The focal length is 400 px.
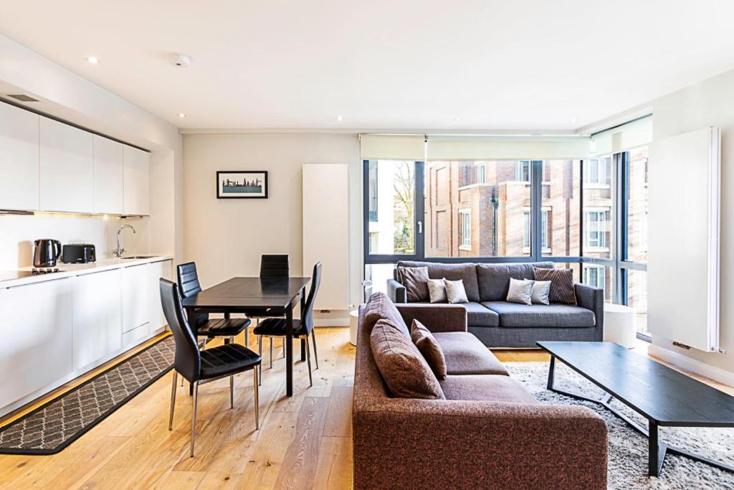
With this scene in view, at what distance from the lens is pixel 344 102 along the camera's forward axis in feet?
13.5

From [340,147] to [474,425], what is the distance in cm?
434

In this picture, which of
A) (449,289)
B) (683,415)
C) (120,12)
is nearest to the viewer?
(683,415)

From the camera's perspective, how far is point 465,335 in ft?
10.6

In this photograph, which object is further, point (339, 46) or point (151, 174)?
point (151, 174)

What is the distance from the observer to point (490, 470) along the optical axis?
1.43m

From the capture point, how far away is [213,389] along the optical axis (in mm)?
3295

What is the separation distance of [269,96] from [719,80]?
157 inches

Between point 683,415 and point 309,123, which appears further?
point 309,123

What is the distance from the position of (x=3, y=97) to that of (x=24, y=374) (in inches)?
80.4

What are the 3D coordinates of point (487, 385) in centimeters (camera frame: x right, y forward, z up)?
(67, 225, -79)

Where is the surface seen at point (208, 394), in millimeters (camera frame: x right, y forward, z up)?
(-1263, 3191, -1186)

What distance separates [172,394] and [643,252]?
198 inches

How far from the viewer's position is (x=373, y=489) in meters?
1.44

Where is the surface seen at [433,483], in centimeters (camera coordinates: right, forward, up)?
(24, 144, -85)

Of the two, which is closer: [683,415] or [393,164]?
[683,415]

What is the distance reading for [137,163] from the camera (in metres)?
4.72

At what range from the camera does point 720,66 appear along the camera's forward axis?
3.25 m

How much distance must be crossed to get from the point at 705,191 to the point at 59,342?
549 cm

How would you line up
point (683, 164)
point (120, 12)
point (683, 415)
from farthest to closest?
1. point (683, 164)
2. point (120, 12)
3. point (683, 415)

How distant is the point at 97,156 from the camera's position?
3.99 meters

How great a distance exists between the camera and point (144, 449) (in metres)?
2.38

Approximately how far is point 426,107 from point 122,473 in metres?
3.95
